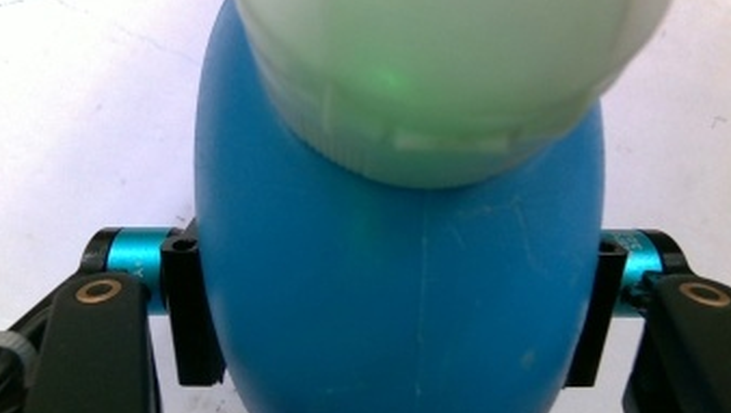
Is the point at (232, 340) less than 0.031 m away from where the picture was taken?

Nope.

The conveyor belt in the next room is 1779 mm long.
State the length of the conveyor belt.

1779 mm

the bottle near (390, 351) further than 0.029 m from cam

Yep.

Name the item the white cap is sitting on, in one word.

Bottle

Between the point at (143, 171) and the bottle near (390, 351), what's the distance? Measure in m. Digits only.

0.191

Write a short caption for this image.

A robot gripper grasps a blue bottle with a white cap.

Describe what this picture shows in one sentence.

A close-up view of a blue bottle with a whitish cap, held between two black gripper fingers with teal cylindrical parts, against a pale surface.

